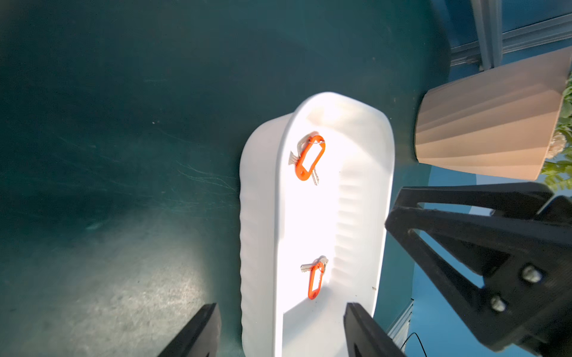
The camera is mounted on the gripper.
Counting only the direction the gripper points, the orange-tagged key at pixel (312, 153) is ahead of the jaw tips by 137 mm.
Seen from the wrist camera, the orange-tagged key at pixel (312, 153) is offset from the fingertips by 31 mm right.
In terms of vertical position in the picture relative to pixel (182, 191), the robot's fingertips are further down.
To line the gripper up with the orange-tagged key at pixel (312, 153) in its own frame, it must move 24 mm up.
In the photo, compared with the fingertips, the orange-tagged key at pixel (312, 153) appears higher.
